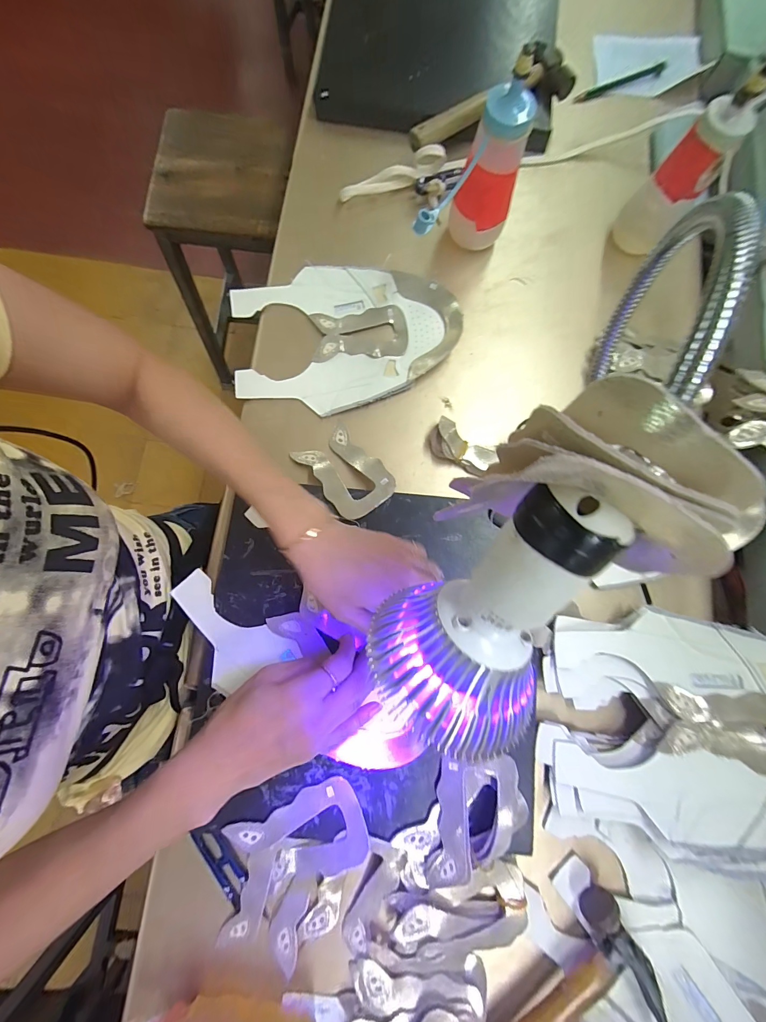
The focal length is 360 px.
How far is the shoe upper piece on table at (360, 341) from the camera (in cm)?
40.8
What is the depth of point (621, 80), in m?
0.49
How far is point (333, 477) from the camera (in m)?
0.36
